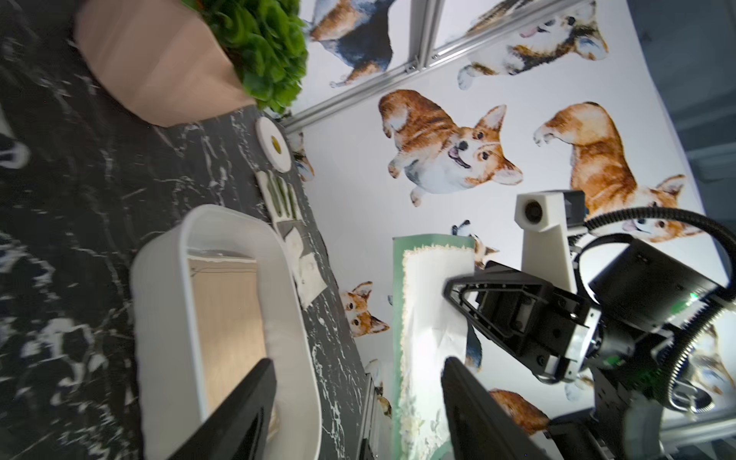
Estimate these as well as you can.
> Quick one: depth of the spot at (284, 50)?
23.3 centimeters or so.
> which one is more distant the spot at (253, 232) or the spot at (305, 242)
The spot at (305, 242) is more distant.
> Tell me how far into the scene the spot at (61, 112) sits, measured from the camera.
Maybe 19.4 centimeters.
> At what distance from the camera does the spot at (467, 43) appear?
About 67.6 centimeters from the camera.
